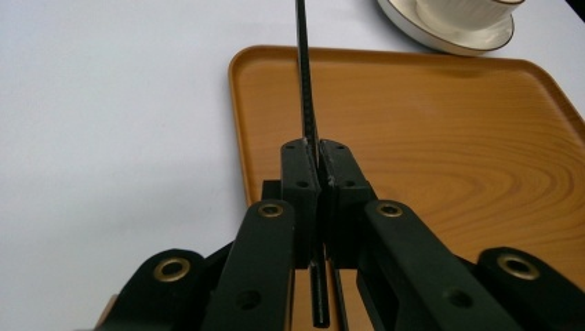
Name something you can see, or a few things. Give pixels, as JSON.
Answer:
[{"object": "held chopstick", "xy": [306, 104]}]

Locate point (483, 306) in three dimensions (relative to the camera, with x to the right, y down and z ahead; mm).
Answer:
(29, 22, 46)

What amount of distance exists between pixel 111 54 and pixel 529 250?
36.5 cm

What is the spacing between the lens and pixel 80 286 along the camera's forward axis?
0.158 m

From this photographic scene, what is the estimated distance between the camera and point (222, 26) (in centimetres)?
26.7

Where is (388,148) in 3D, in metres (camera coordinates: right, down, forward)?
(0.080, -0.015, 0.251)

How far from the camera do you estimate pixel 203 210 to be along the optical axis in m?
0.195

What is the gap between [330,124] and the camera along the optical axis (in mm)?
245

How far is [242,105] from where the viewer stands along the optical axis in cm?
23.1

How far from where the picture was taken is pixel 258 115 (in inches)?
9.08

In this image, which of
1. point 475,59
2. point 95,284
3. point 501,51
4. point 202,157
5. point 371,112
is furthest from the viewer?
point 501,51

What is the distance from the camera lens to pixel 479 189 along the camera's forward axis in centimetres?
25.8

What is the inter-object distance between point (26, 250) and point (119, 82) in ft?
0.398

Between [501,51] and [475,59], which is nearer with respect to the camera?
[475,59]

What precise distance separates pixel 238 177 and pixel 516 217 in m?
0.238

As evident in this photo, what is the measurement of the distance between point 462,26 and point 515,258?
1.078ft

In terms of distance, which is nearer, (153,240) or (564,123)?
(153,240)

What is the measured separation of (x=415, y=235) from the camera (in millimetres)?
63
